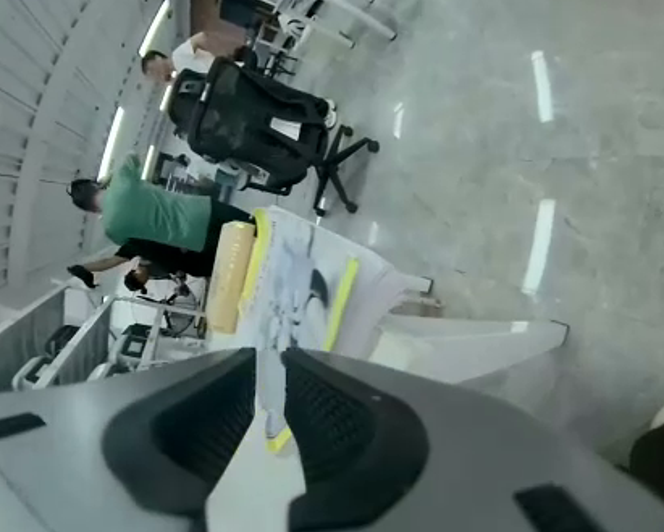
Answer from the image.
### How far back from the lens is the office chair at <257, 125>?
101 cm.

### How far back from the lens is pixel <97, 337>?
119 cm.

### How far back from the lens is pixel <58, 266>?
214 cm.

